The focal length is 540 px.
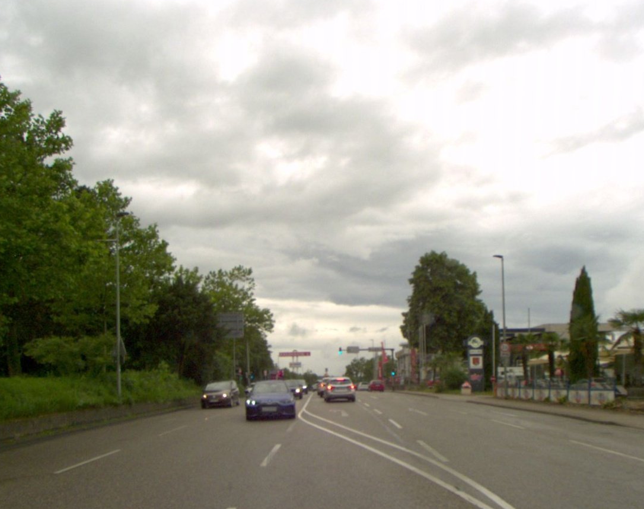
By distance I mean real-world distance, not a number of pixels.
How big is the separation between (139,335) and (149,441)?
2334 cm

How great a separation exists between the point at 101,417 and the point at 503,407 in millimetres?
18567

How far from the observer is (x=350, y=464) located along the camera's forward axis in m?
9.63

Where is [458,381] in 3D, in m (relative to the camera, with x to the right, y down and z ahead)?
(12.05, 11.15, 46.83)

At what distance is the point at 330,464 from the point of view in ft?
31.7

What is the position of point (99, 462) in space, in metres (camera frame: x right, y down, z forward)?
(-4.70, 4.31, 10.61)

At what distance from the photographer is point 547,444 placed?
1223cm

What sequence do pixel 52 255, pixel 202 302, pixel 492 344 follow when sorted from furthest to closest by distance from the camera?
pixel 492 344
pixel 202 302
pixel 52 255

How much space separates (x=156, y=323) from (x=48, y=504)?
1219 inches

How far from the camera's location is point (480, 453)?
428 inches

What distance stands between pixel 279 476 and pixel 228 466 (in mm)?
1518

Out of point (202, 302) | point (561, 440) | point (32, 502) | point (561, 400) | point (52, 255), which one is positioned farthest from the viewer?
point (202, 302)

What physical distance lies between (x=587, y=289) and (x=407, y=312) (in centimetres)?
4949

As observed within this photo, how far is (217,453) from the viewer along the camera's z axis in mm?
11312

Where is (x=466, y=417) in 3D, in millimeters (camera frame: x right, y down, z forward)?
(5479, 6117, 19738)

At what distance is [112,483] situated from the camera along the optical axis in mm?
8421

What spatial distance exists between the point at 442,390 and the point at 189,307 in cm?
2454

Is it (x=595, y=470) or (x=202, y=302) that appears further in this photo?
(x=202, y=302)

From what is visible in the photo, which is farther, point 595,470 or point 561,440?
point 561,440

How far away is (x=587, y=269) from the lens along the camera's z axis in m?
27.9

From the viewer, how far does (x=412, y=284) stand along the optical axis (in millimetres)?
74411

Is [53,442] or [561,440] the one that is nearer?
[561,440]

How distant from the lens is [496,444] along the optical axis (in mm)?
12152
